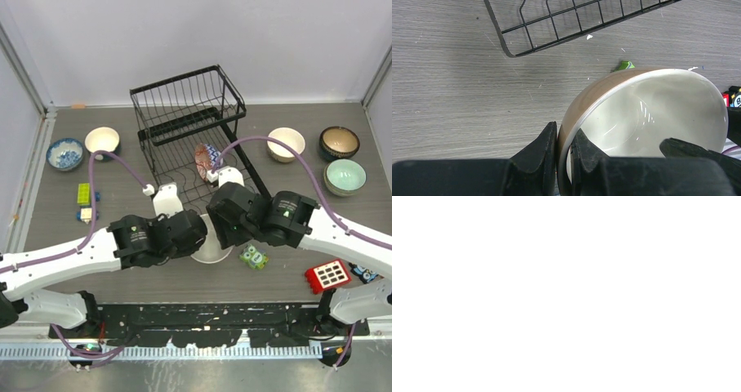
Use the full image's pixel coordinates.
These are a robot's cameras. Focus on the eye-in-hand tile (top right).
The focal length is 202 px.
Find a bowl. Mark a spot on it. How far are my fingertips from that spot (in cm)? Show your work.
Where the fingertips would meet: pixel (562, 128), depth ~ 14.9 cm
Bowl: pixel (647, 108), depth ~ 16.5 cm
Ahead = object depth - fingertip depth = 16.5 - 14.9 = 1.6 cm
Right of the fingertips ~ 7.0 cm
Down from the fingertips ~ -1.4 cm
Distance = sqrt(ahead**2 + right**2 + down**2) = sqrt(1.6**2 + 7.0**2 + (-1.4)**2) = 7.3 cm
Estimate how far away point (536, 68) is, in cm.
28.8
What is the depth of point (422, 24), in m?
0.231
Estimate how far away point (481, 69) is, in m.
0.263
